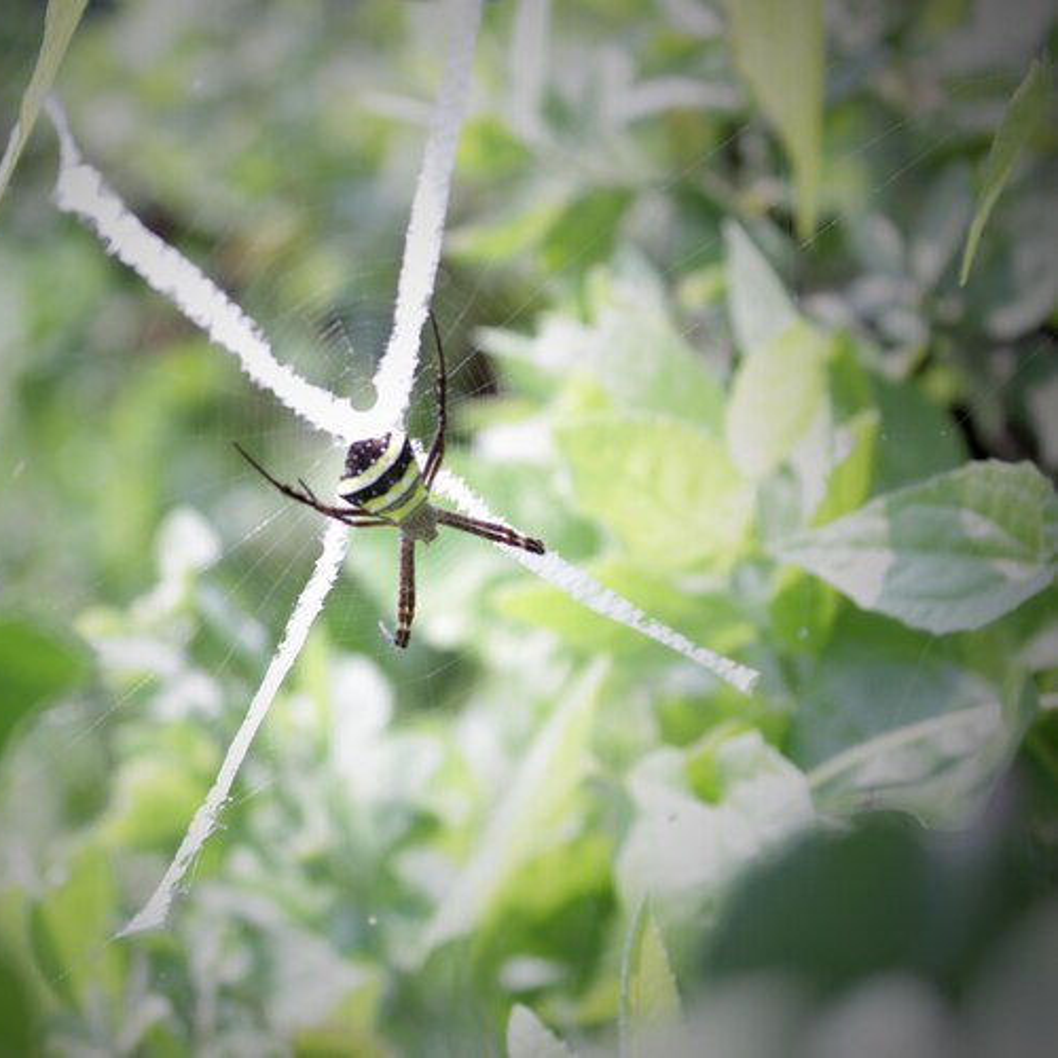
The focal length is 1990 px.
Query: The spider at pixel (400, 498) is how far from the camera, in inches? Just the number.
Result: 8.9
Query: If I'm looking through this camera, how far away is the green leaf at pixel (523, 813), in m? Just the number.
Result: 0.224
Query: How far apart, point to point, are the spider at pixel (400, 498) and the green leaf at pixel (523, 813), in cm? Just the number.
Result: 3.8
